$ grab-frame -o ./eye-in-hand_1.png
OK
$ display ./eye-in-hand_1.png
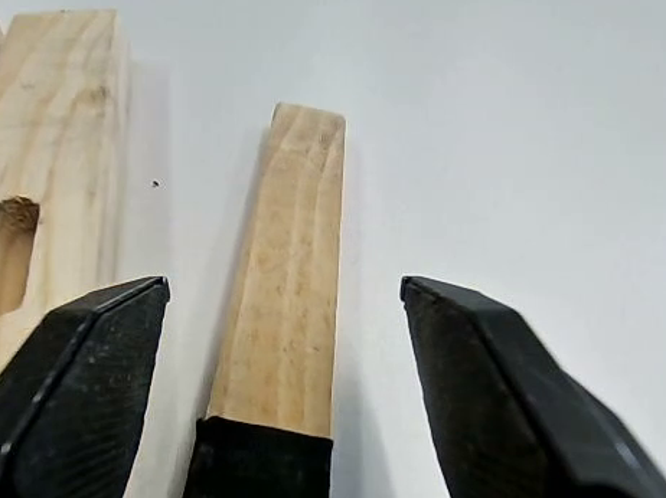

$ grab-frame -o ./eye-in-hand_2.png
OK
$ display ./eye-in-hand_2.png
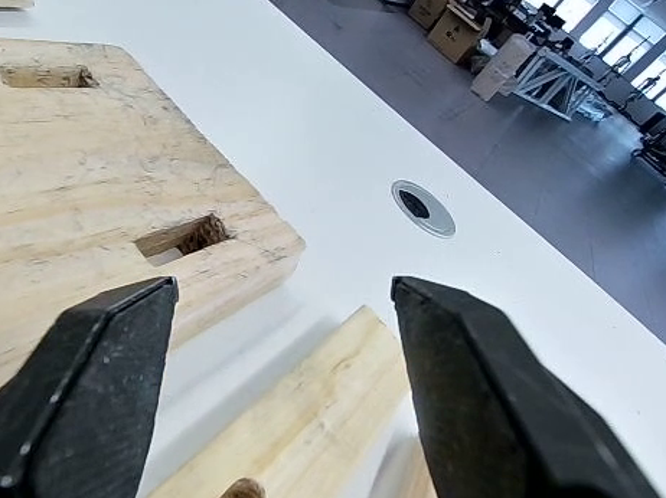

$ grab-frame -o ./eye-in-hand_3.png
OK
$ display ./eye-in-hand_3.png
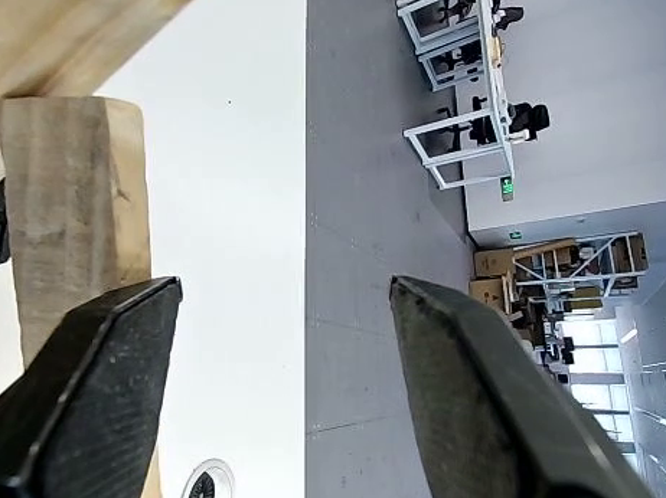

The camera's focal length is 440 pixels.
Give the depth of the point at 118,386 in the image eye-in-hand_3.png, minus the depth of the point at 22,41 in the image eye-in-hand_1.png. -66 mm.
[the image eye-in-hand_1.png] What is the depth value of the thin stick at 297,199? 128 mm.
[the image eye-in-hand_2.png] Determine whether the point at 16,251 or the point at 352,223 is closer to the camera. The point at 16,251.
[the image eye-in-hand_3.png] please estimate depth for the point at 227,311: 343 mm.
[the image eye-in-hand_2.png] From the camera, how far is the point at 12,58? 158 mm.
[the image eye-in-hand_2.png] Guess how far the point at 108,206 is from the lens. 139 mm.
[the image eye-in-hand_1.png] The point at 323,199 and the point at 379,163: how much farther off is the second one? 32 mm.
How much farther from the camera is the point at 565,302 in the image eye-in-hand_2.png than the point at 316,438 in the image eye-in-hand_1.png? 275 mm.
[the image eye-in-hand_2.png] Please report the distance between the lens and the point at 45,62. 168 mm.
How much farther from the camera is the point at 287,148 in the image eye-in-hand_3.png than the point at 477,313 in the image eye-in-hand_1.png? 390 mm.
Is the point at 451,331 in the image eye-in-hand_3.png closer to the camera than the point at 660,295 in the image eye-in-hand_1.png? Yes.
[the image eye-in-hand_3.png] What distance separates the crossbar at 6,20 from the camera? 65 mm.
